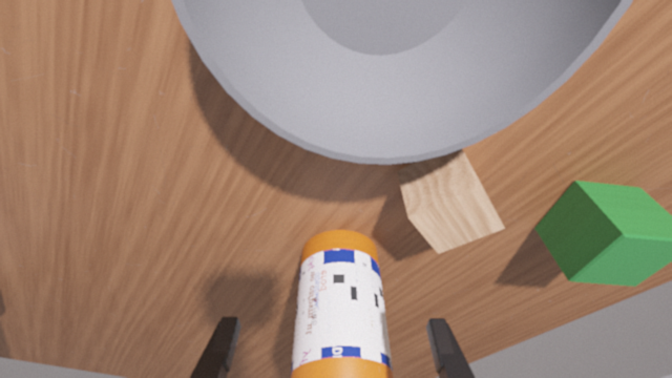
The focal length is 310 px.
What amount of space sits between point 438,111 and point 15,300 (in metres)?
0.35

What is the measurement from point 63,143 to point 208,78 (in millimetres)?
86

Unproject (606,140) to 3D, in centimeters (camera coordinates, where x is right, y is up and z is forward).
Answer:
(13.4, 2.4, 15.4)

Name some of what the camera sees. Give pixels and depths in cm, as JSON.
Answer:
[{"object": "bottle", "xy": [340, 310], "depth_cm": 15.8}, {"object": "cube", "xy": [607, 234], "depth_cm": 14.9}, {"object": "block", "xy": [447, 201], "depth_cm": 13.5}]

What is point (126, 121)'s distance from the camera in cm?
14.5

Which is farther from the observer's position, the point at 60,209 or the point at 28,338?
the point at 28,338

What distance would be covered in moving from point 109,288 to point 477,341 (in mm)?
336

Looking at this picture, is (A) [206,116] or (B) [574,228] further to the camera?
(B) [574,228]

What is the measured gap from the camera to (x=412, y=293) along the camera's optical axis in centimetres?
25.1

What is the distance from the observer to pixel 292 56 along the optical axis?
11.4cm

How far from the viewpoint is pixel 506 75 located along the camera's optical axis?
0.11m

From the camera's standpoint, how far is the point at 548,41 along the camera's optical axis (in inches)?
3.86

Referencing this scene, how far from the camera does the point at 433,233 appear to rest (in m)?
0.15

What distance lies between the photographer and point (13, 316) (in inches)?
10.68

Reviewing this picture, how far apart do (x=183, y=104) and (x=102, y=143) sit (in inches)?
2.00

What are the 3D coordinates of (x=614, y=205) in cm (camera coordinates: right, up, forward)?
(14.2, -0.8, 15.8)

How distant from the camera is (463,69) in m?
0.12

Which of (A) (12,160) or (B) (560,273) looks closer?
(A) (12,160)
